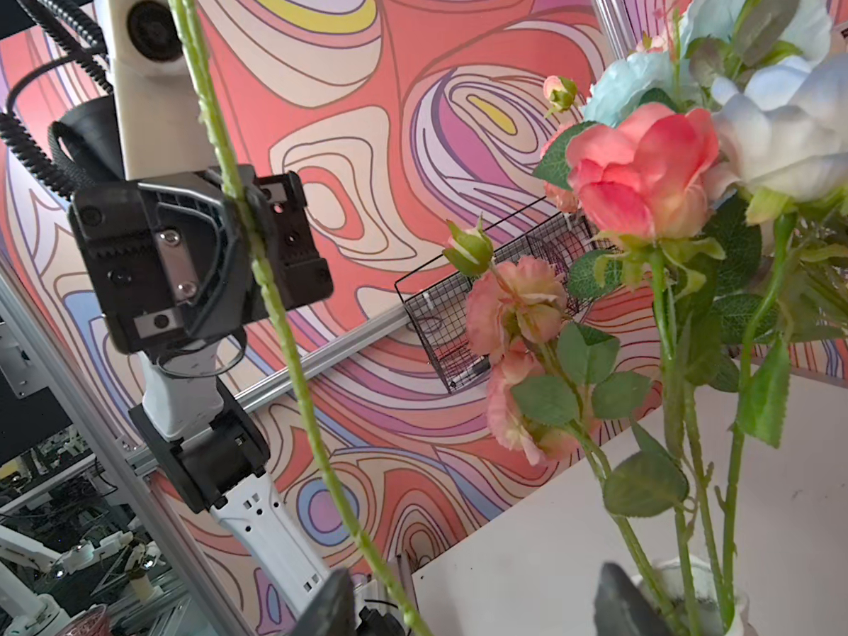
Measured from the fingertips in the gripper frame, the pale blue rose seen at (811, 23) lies 180 millimetres right, 105 millimetres up and 217 millimetres forward.
